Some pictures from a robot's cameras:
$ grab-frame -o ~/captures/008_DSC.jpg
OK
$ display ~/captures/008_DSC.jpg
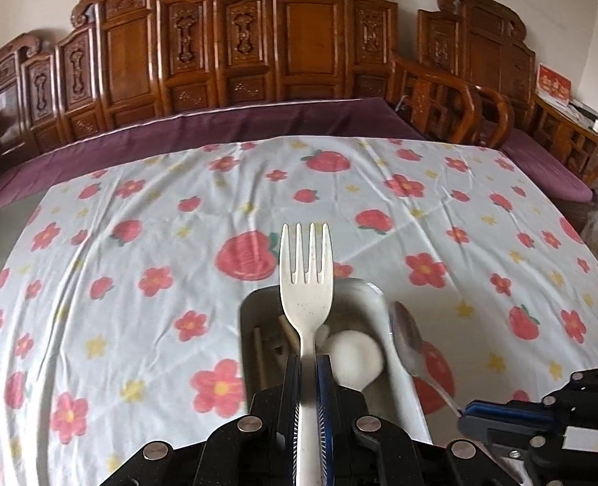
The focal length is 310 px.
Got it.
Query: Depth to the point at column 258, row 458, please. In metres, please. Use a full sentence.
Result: From where the picture was taken, the point at column 258, row 458 is about 0.066 meters away.
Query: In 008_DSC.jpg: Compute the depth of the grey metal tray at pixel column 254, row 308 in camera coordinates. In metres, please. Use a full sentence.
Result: The camera is separated from the grey metal tray at pixel column 254, row 308 by 0.258 meters.
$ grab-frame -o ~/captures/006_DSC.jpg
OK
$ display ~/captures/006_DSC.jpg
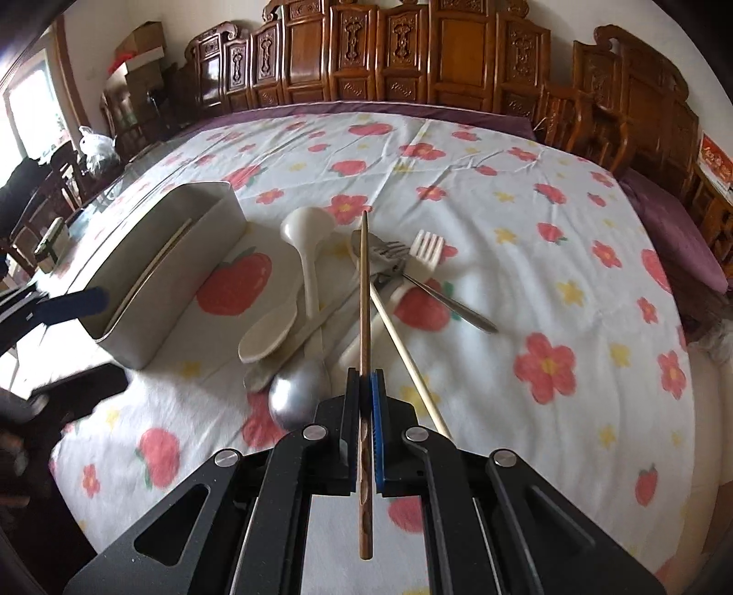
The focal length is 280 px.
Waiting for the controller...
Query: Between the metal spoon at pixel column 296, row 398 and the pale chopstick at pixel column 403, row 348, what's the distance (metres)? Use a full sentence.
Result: The estimated distance from the pale chopstick at pixel column 403, row 348 to the metal spoon at pixel column 296, row 398 is 0.075 meters.
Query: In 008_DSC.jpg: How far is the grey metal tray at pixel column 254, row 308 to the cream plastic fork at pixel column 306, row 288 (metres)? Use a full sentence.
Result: The actual distance between the grey metal tray at pixel column 254, row 308 and the cream plastic fork at pixel column 306, row 288 is close to 0.127 meters.
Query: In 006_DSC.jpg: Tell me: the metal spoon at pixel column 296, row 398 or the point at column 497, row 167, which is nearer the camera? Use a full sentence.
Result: Comparing the metal spoon at pixel column 296, row 398 and the point at column 497, row 167, the smaller distance from the camera belongs to the metal spoon at pixel column 296, row 398.
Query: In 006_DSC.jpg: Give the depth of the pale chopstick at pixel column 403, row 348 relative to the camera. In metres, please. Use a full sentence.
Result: From the lens, the pale chopstick at pixel column 403, row 348 is about 0.179 meters away.
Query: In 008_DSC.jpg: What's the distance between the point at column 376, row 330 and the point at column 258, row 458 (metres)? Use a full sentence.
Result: A string stretched from the point at column 376, row 330 to the point at column 258, row 458 would measure 0.214 meters.
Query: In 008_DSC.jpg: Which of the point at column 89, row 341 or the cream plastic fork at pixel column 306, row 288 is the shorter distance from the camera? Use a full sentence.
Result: Comparing the point at column 89, row 341 and the cream plastic fork at pixel column 306, row 288, the smaller distance from the camera belongs to the cream plastic fork at pixel column 306, row 288.
